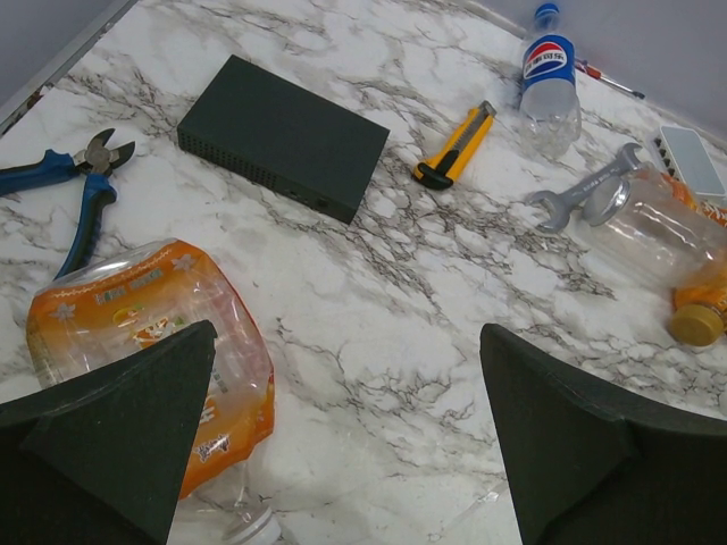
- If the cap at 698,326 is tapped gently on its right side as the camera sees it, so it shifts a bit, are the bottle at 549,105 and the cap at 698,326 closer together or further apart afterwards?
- Closer together
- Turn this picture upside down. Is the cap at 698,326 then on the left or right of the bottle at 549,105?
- Left
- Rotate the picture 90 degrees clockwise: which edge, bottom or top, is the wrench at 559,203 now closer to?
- Bottom
